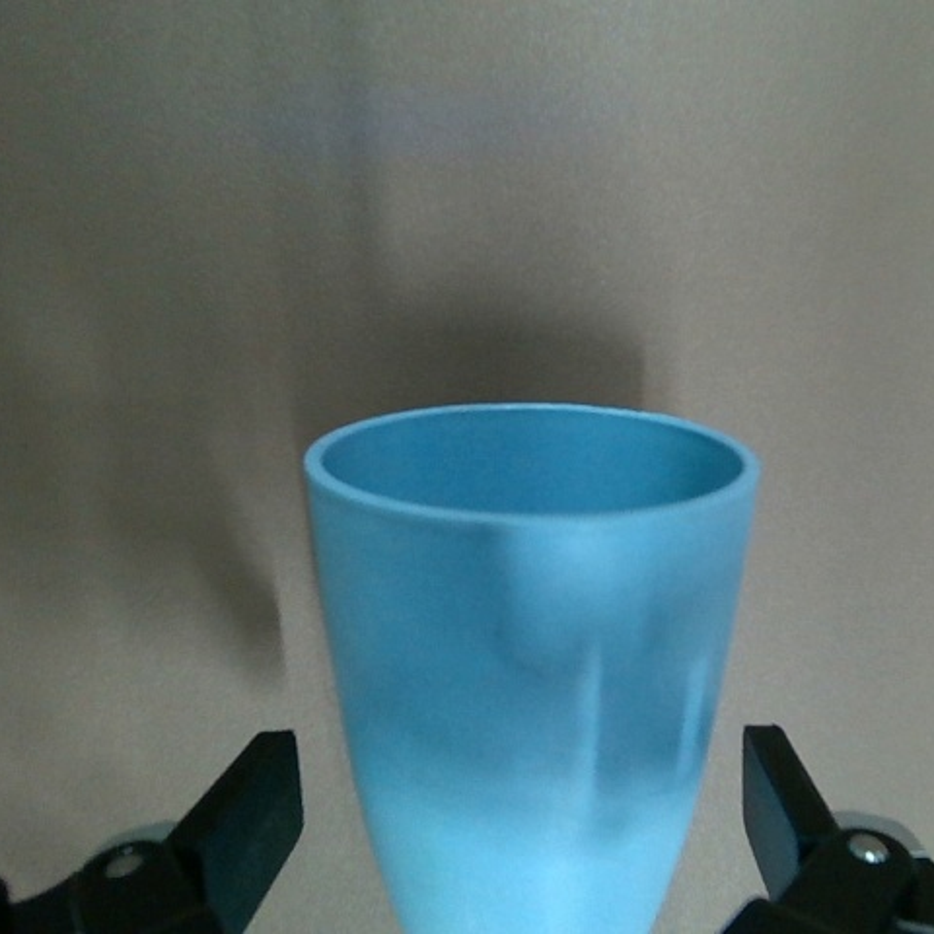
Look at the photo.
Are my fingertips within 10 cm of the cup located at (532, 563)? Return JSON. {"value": true}
